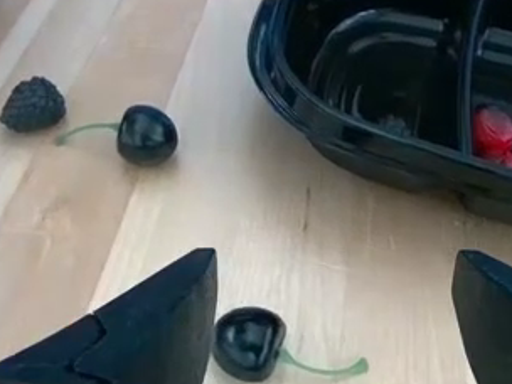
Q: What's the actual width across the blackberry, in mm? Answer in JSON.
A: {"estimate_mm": 23}
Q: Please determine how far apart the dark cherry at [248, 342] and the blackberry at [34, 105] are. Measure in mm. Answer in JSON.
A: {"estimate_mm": 140}
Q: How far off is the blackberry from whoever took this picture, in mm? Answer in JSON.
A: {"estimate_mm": 234}
